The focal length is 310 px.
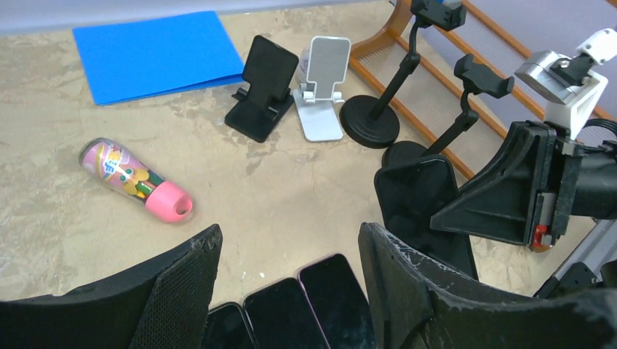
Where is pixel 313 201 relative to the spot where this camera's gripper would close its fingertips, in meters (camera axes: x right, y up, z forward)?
(0.009, -0.009, 0.302)

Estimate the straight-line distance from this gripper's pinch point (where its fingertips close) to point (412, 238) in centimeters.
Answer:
20.6

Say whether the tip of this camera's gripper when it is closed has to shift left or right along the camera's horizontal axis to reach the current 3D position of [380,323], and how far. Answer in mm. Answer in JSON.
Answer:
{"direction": "right", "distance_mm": 35}

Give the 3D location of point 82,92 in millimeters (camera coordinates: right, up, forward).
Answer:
(-320, 118, 429)

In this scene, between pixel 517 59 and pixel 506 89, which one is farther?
pixel 517 59

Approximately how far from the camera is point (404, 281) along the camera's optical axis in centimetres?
9.3

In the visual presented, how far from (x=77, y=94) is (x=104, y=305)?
18.82 inches

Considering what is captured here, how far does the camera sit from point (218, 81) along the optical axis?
0.51m

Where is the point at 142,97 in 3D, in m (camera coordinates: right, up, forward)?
(-0.247, 0.116, 0.451)

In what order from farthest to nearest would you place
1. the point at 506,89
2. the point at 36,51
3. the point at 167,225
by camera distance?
the point at 36,51, the point at 506,89, the point at 167,225

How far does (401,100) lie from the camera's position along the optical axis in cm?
61.2

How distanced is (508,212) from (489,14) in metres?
0.61

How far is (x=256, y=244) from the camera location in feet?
1.29

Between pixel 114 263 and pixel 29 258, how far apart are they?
0.08m

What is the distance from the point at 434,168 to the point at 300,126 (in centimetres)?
26.3

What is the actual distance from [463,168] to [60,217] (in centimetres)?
58.8

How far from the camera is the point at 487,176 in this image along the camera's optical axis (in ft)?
0.94

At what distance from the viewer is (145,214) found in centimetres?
37.3

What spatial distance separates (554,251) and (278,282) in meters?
0.49

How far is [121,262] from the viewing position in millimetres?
341

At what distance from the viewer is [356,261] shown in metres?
0.42

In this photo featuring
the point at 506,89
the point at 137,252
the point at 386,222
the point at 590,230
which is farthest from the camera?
the point at 590,230

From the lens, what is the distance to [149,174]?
36.0cm

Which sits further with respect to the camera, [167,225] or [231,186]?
[231,186]

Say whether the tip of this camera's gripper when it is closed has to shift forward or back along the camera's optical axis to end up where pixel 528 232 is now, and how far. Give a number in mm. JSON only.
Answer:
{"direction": "forward", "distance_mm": 114}

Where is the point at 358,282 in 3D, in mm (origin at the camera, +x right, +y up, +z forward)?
(58, -135, 401)

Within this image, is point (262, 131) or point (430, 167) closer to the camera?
point (430, 167)
